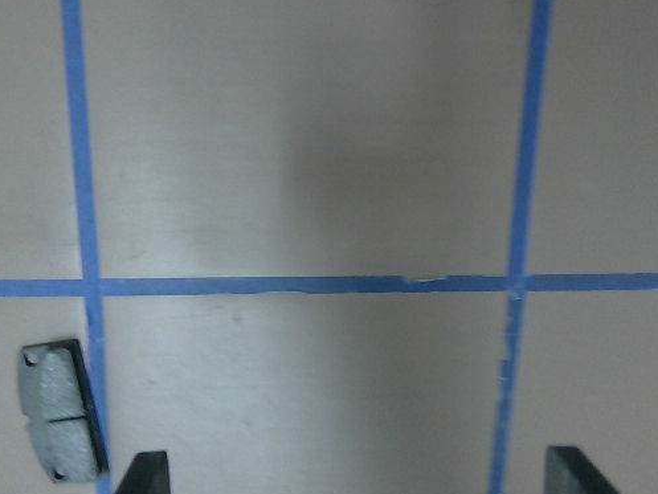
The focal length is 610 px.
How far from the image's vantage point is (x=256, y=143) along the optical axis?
366 millimetres

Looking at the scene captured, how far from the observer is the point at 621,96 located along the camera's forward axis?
37.4 cm

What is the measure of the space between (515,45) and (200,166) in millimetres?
199

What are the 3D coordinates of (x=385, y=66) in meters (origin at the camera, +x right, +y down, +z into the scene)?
(0.033, -0.106, 0.361)

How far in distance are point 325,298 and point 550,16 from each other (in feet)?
0.702

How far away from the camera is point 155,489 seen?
13.1 cm

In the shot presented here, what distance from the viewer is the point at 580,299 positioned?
1.315ft

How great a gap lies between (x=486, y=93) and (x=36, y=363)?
32.7cm

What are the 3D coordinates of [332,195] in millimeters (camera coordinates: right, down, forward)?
(2, -32, 376)

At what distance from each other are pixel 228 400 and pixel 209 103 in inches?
7.46

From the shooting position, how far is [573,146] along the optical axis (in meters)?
0.379

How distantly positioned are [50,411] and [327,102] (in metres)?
0.265

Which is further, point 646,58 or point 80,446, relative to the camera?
point 80,446

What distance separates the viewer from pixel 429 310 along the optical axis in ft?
1.297

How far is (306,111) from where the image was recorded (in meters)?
0.364

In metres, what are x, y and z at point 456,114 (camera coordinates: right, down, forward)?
(0.076, -0.079, 0.370)

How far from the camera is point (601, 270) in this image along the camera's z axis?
15.64 inches

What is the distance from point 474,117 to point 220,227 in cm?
16.7

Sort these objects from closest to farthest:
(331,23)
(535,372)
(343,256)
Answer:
(331,23)
(343,256)
(535,372)

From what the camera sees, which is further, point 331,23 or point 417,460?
point 417,460

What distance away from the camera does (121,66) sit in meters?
0.352

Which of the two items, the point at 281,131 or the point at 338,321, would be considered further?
the point at 338,321

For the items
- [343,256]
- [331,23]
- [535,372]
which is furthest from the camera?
[535,372]
